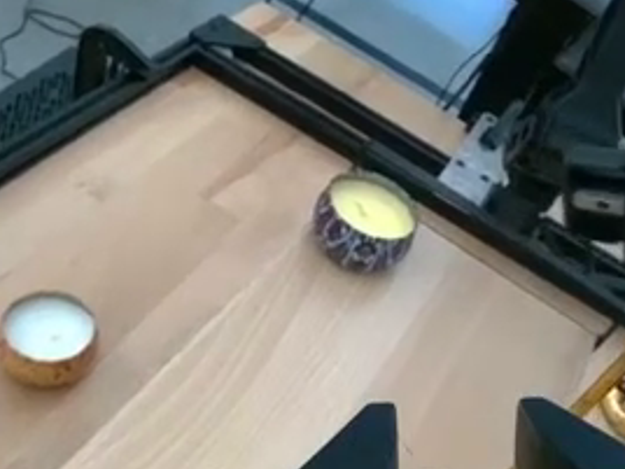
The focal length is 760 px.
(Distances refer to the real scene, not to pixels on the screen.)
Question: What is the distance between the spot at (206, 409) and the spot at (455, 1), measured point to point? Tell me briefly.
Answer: It comes to 302.5 cm.

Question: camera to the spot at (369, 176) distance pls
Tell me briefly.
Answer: It's 47.3 cm away.

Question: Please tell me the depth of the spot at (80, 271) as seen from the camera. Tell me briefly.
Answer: Roughly 58.5 cm from the viewpoint.

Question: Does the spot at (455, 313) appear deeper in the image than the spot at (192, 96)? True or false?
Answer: false

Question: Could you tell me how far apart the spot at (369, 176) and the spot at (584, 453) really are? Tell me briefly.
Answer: Around 39.7 cm.

